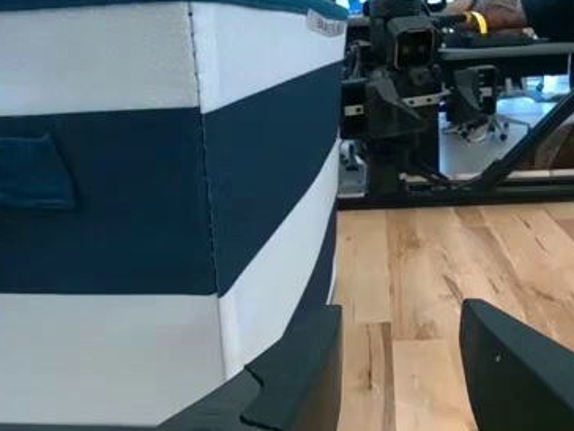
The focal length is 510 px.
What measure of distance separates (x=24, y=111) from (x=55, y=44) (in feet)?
0.09

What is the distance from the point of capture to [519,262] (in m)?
0.53

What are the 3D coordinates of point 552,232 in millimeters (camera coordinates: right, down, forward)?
(333, 21, 599)

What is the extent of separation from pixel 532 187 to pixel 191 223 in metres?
0.68

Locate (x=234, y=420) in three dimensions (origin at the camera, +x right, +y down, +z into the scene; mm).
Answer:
(-6, 23, 59)

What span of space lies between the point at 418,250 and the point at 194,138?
469mm

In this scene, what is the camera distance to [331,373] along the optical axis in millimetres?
82

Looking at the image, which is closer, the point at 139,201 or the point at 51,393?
the point at 139,201

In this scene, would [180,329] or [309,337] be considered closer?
[309,337]

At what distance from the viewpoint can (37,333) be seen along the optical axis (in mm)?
221

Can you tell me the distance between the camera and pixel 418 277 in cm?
52.4

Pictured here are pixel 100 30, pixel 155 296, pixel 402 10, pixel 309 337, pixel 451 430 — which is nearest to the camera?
pixel 309 337

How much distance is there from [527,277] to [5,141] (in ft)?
1.55

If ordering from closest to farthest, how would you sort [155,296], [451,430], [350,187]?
[155,296], [451,430], [350,187]

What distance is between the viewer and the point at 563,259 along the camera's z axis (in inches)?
20.82

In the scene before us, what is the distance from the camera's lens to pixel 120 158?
0.580ft

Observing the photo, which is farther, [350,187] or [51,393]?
[350,187]

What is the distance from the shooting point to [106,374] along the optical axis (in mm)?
221

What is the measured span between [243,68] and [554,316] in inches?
14.68

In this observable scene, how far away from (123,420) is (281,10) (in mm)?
185

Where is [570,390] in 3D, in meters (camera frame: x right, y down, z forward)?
(0.036, 0.023, 0.060)

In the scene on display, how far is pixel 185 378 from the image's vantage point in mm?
212

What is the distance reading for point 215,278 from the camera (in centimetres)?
19.1
